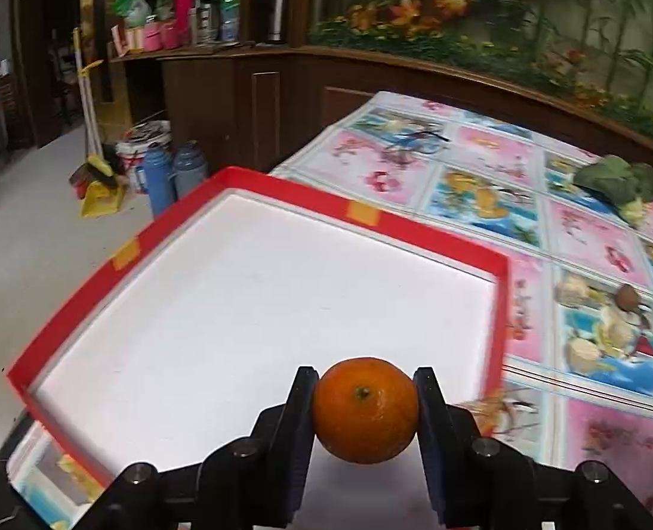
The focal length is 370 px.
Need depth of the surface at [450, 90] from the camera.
1.13 m.
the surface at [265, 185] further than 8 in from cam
Yep.
